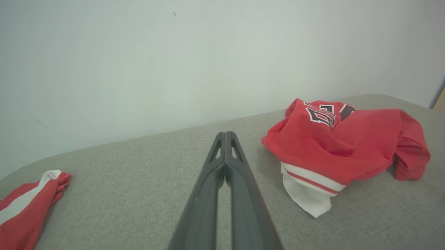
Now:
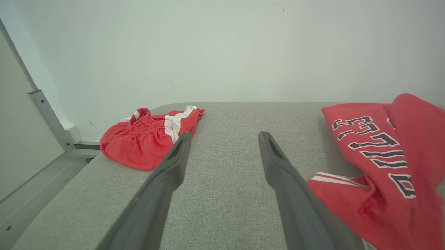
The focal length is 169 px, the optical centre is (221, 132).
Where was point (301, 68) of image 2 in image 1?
[211, 82]
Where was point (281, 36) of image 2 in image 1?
[178, 48]
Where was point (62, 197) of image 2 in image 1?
out of view
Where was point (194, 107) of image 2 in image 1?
[56, 174]
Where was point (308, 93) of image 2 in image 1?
[225, 107]
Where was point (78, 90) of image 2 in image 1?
out of view
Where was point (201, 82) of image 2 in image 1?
[85, 116]
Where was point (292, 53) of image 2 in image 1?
[197, 67]
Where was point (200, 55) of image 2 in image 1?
[73, 82]
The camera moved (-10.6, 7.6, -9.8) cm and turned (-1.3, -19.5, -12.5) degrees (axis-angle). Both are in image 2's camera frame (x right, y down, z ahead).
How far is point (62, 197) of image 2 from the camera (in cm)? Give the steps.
Match in image 1: out of view, so can't triangulate
Depth by eye ≈ 25.0 cm
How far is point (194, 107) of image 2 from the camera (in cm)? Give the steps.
Match in image 1: (56, 174)
Lens distortion: too large to triangulate
Depth by eye ≈ 43.6 cm
